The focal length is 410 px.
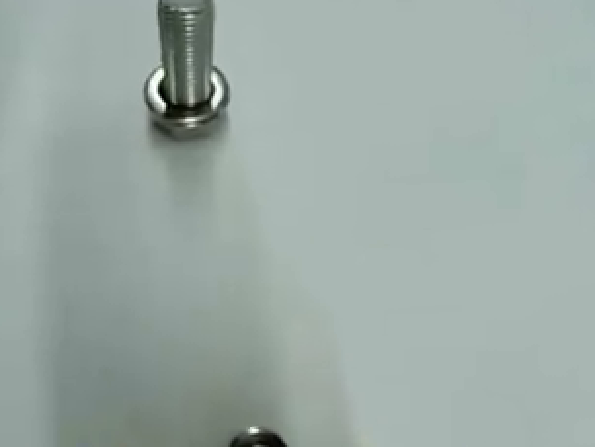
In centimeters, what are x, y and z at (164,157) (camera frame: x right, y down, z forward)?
(-5.5, -2.9, 16.7)

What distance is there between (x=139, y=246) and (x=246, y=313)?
48mm

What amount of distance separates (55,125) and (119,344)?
10.6 centimetres

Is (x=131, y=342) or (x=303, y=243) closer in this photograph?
(x=131, y=342)

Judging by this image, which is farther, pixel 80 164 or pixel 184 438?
pixel 80 164

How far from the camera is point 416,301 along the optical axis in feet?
0.538

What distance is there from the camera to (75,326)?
13.2cm

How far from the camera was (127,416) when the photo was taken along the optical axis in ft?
0.405

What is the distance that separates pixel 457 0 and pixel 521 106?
0.341 ft

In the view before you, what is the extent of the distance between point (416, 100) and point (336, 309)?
12.3 centimetres

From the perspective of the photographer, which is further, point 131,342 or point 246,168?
point 246,168

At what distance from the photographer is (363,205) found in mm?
176

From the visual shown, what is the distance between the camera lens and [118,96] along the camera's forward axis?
0.576 ft

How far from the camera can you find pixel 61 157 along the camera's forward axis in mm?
158

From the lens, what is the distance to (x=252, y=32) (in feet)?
0.683

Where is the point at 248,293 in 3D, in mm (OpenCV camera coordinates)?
(-18, 26, 151)

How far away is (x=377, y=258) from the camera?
0.168m
